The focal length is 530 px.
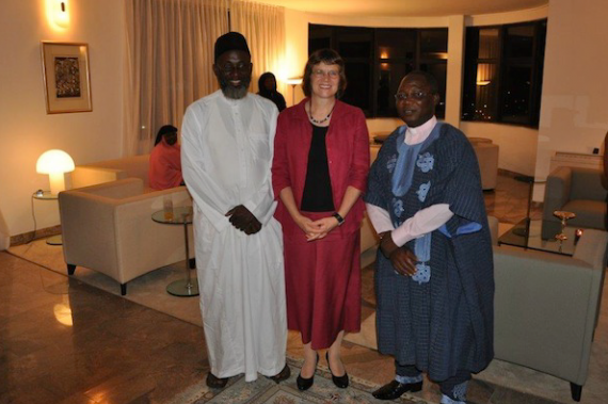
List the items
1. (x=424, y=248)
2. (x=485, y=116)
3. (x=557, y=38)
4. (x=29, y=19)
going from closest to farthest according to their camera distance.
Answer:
(x=424, y=248), (x=29, y=19), (x=557, y=38), (x=485, y=116)

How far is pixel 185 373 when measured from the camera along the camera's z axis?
3.04 meters

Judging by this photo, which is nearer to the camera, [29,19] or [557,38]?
[29,19]

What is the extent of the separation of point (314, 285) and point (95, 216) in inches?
92.4

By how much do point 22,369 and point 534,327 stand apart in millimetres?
2886

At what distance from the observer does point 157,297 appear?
4.15 meters

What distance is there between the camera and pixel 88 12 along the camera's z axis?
6.11m

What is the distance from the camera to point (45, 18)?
5686mm

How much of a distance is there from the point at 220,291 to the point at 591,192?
14.9 feet

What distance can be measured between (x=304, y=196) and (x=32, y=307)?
104 inches

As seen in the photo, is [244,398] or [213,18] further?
[213,18]

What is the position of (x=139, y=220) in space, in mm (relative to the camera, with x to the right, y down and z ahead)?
(-1302, 143, 4198)

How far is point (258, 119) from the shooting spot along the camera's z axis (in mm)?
2677

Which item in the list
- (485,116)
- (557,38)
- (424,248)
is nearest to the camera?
(424,248)

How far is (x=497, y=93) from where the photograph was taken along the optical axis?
33.3ft

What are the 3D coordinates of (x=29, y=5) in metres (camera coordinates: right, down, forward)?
(-2.85, -2.04, 5.52)

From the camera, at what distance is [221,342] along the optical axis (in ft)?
9.06

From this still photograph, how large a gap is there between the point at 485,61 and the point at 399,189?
29.4ft

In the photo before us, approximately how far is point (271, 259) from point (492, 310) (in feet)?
3.54

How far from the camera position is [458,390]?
96.1 inches

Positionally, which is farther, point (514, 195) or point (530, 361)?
point (514, 195)

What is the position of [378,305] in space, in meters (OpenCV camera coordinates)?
(0.35, 0.49, 2.51)

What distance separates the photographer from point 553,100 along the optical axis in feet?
22.6
